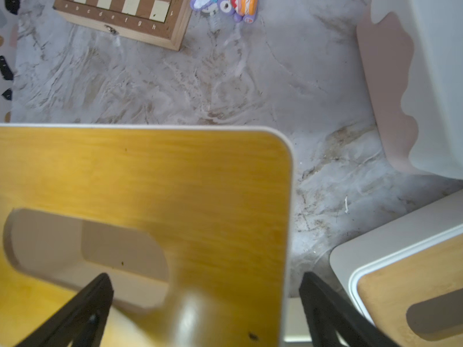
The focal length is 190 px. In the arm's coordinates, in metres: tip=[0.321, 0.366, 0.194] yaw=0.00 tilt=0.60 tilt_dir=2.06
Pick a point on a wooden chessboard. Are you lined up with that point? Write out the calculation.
Wooden chessboard: pixel (152, 22)
Going straight down, the gripper lands at: (208, 283)
Error right in the image: about -0.127 m
Error up in the image: about 0.257 m
Image right, in the arm's axes = (cos(yaw), sin(yaw)) = (cos(0.00), sin(0.00)) = (1.000, 0.000)
Image up, in the arm's axes = (-sin(yaw), cos(yaw)) = (0.000, 1.000)
Move = error right * image right + error up * image up = -0.127 * (1.000, 0.000) + 0.257 * (0.000, 1.000) = (-0.127, 0.257) m
Target = tip + move = (0.321, 0.366) + (-0.127, 0.257) = (0.194, 0.623) m
Length of the move = sqrt((-0.127)^2 + 0.257^2) = 0.287 m
Lined up (within 0.02 m)? 0.287 >= 0.02, so no
